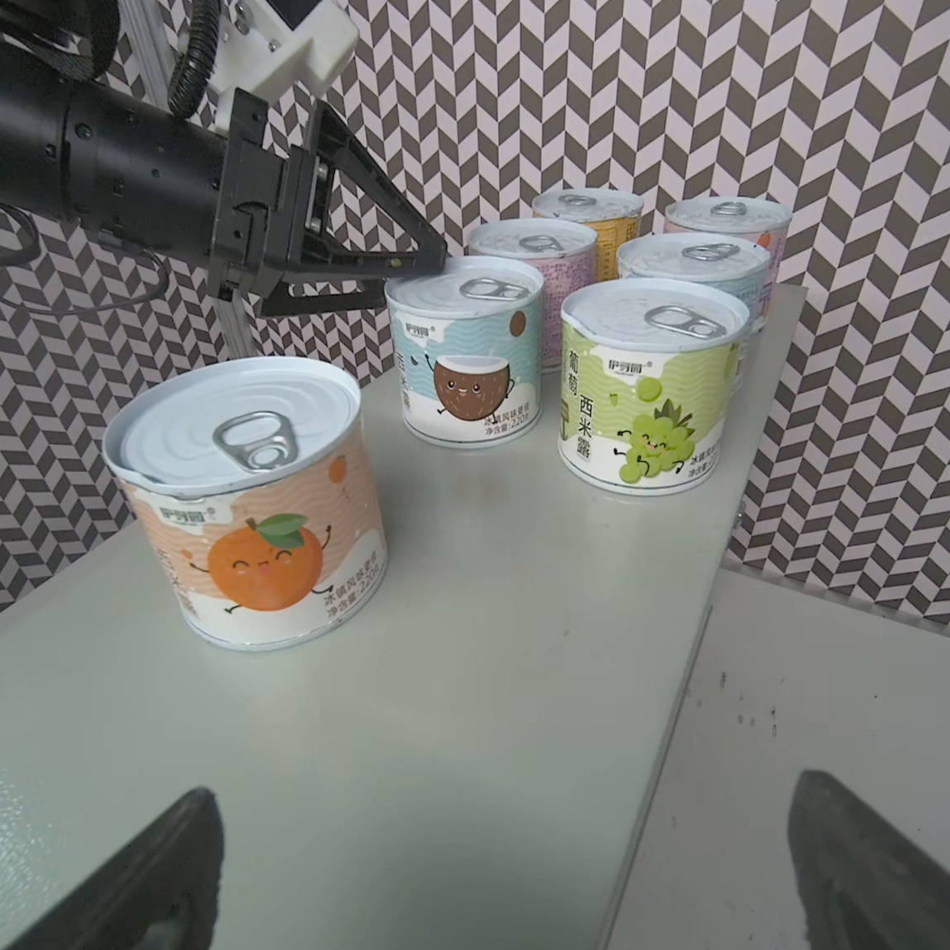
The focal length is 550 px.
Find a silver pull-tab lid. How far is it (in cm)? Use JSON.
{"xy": [267, 453], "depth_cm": 16.4}
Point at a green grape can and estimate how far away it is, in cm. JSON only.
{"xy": [655, 336], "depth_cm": 20.4}
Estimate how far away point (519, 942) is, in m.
0.119
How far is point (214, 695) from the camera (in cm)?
16.8
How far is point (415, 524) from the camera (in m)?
0.225
